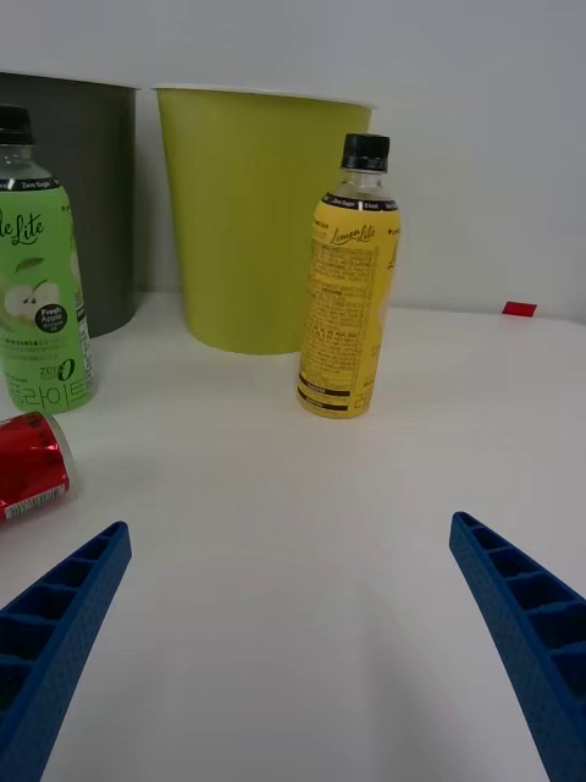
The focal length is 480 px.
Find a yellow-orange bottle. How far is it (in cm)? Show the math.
Position in the image: (348, 279)
Edges: (338, 417), (365, 133)
Size in pixels = sqrt((365 - 338)**2 + (417 - 133)**2) = 285 px
Real size ~ 20.4 cm
Depth = focal length * real size / size in pixels = 480 * 20.4 / 285 = 34.4 cm
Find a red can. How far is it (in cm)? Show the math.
Position in the image: (29, 467)
Edges: (37, 413), (37, 507)
Size in pixels = 507 - 413 = 94 px
Real size ~ 5.3 cm
Depth = focal length * real size / size in pixels = 480 * 5.3 / 94 = 27.1 cm
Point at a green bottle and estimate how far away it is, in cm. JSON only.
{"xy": [40, 313], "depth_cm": 32.8}
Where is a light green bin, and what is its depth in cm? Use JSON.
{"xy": [255, 215], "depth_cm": 40.9}
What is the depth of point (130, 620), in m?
0.226
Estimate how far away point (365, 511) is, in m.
0.302
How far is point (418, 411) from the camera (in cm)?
41.4
